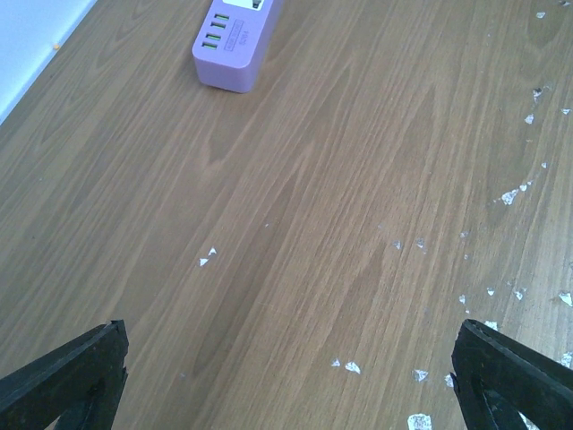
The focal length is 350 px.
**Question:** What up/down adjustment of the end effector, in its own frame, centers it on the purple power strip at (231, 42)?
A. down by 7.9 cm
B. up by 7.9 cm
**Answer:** B

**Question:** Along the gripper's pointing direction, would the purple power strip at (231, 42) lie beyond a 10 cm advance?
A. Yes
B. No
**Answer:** A

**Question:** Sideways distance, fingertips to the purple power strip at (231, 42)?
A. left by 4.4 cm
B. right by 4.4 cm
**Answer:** A

